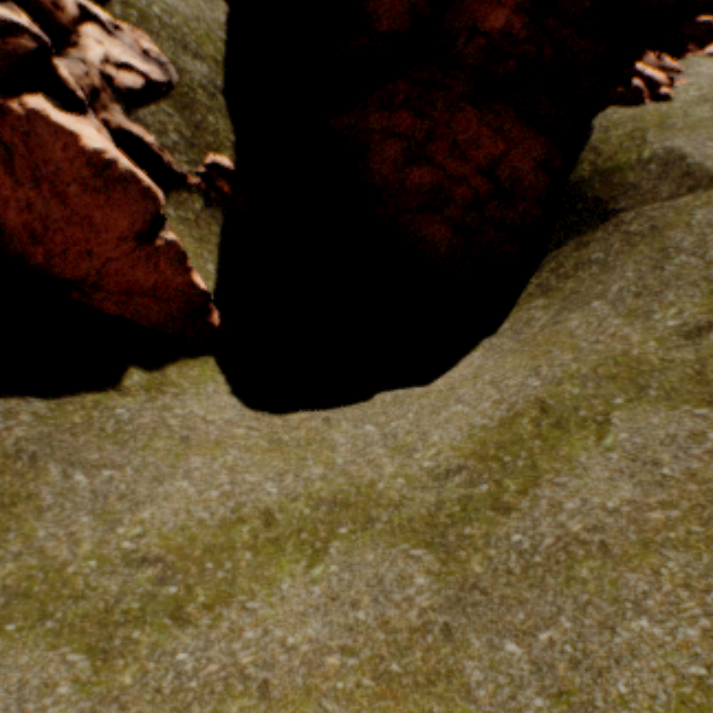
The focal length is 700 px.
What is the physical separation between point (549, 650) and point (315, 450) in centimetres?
334

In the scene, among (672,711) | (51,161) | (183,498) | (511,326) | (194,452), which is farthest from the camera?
(511,326)

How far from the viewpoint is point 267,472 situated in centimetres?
745

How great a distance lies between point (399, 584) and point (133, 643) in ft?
7.70

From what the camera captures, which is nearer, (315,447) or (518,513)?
(518,513)

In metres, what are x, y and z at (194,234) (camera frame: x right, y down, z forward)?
(-2.26, -1.64, 10.01)

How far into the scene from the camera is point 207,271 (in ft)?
32.0

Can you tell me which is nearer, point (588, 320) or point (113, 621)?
point (113, 621)

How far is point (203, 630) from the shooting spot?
230 inches

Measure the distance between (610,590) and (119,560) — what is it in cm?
443

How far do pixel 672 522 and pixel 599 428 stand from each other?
1225 millimetres

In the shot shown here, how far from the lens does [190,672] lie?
5539mm

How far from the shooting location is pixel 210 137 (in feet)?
34.9

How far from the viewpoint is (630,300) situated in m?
8.07

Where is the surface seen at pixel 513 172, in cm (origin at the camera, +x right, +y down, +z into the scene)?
(222, -253, 1027)

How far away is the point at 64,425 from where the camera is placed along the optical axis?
25.7ft

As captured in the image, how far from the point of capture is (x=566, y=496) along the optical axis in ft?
20.7

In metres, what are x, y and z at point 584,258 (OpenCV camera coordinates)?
(2.91, -1.20, 9.17)

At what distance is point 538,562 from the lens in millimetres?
5932

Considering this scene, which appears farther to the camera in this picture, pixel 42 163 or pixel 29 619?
pixel 42 163

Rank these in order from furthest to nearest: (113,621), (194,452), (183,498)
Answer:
1. (194,452)
2. (183,498)
3. (113,621)

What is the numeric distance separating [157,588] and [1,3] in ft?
23.5

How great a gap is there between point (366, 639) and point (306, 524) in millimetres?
1386
